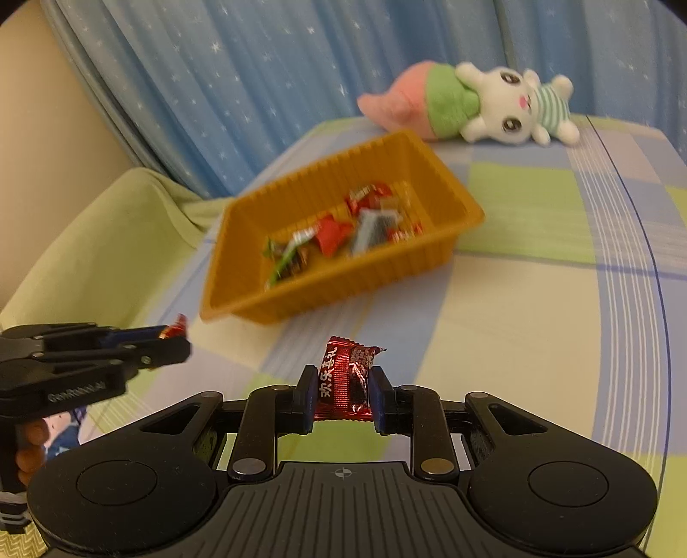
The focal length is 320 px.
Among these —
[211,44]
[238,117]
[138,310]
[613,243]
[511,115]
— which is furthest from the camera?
[138,310]

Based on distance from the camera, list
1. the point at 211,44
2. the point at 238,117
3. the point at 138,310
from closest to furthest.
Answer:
1. the point at 211,44
2. the point at 238,117
3. the point at 138,310

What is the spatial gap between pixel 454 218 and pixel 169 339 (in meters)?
0.258

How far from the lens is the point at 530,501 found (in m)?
0.042

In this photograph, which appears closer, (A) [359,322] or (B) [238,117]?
(A) [359,322]

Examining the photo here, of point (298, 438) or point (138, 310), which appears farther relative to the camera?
point (138, 310)

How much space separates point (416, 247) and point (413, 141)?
7.10 inches

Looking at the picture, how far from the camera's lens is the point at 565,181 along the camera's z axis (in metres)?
0.317

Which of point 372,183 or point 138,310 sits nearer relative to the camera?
point 372,183

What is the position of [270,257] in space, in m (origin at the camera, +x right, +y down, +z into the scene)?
(-0.095, -0.053, 0.414)

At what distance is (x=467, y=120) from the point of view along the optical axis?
406 millimetres

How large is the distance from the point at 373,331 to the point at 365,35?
660 millimetres

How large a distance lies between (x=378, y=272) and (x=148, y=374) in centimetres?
32.7

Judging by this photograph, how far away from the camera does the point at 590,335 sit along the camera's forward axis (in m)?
0.206

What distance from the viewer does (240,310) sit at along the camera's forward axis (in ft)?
0.918

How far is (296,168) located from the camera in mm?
580

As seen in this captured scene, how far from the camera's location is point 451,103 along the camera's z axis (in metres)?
0.386

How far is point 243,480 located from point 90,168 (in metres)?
1.636

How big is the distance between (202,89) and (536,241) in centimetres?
111.4

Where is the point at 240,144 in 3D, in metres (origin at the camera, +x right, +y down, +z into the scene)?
(-0.374, -0.562, 1.040)

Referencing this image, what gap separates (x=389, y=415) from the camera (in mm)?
94

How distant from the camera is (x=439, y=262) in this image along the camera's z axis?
30.2cm

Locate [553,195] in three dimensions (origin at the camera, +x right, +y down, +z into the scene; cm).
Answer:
(25.2, -12.3, 31.1)
